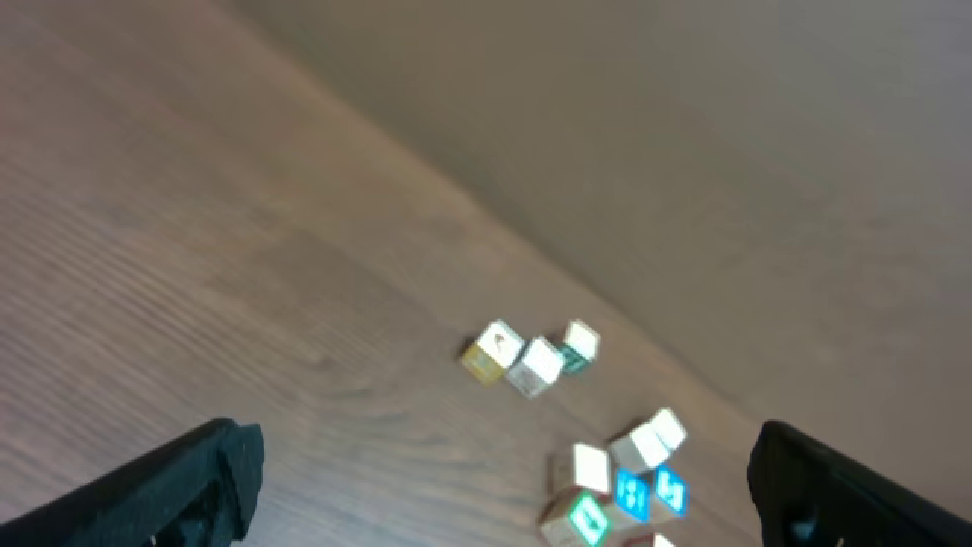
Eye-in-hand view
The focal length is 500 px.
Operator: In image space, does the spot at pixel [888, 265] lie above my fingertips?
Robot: Yes.
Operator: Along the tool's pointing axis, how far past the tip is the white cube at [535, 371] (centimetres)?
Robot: Around 24.6 centimetres to go.
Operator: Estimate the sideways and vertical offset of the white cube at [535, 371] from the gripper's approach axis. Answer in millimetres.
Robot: You'd move 38 millimetres to the right and 168 millimetres down.
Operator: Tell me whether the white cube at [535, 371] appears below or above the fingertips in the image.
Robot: The white cube at [535, 371] appears above the fingertips in the image.
